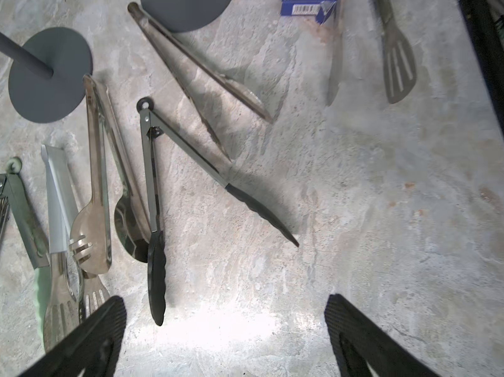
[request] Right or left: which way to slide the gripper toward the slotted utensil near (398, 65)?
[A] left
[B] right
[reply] [B]
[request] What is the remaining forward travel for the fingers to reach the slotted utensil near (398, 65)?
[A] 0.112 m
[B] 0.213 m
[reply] [B]
